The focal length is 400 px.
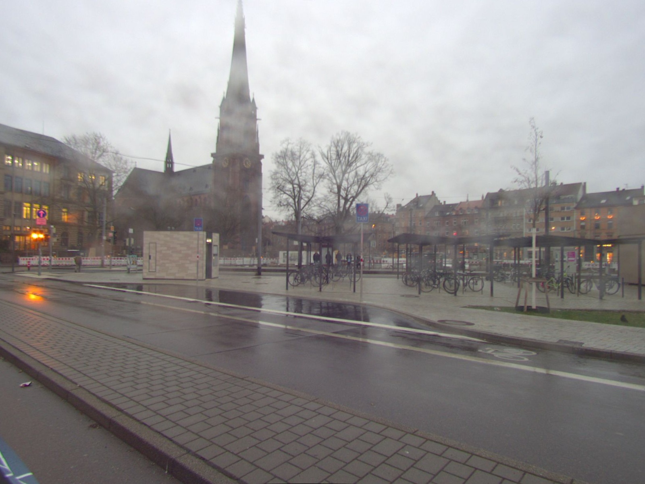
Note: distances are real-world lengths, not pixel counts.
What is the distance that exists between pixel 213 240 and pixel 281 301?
12.2 m

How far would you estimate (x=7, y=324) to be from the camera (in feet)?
24.2

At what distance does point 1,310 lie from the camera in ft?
30.3

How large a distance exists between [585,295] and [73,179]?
73.3 meters

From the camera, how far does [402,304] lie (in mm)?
13435

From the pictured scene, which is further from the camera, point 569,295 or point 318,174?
point 318,174

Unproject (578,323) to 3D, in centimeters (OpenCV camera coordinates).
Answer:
(604, 187, 971)

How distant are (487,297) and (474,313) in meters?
6.39

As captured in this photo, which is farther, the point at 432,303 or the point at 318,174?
the point at 318,174

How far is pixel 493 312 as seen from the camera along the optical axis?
462 inches

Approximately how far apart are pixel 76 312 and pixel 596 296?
19573 mm

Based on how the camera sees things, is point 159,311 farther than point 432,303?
Yes

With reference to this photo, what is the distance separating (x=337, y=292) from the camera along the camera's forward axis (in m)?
18.0

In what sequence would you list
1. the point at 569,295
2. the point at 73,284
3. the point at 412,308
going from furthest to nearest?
the point at 73,284 > the point at 569,295 > the point at 412,308

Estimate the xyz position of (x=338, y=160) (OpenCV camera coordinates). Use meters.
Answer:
(2.59, -13.46, 68.41)

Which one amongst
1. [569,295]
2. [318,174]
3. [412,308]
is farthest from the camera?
[318,174]

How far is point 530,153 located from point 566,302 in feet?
20.4

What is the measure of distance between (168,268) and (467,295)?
53.3 feet

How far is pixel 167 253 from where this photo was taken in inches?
912

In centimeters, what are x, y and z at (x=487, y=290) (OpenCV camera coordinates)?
(812, 231, 2009)

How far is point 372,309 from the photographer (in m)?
11.5

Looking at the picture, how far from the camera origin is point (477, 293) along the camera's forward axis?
18.6 meters

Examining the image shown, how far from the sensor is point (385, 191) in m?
13.3
